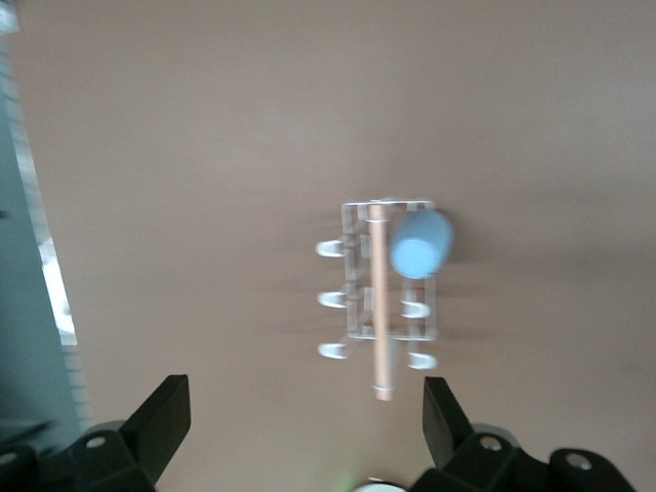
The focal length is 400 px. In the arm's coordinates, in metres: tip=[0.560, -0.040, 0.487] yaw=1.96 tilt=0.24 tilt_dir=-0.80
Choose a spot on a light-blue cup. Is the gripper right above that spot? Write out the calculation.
Light-blue cup: at (422, 240)
Going straight down, the gripper lands at: (383, 255)
Error right in the picture ≈ 0.046 m
Error up in the picture ≈ 0.017 m
Picture right, in the arm's axes = (cos(yaw), sin(yaw)) = (cos(1.96), sin(1.96)) = (-0.379, 0.925)
Picture up, in the arm's axes = (-sin(yaw), cos(yaw)) = (-0.925, -0.379)
Move = error right × picture right + error up × picture up = 0.046 × (-0.379, 0.925) + 0.017 × (-0.925, -0.379) = (-0.033, 0.036) m
Goal = tip + move = (0.560, -0.040) + (-0.033, 0.036) = (0.527, -0.004) m
Distance to move = √((-0.033)² + 0.036²) = 0.049 m
Lined up (within 0.02 m)? 0.049 ≥ 0.02, so no
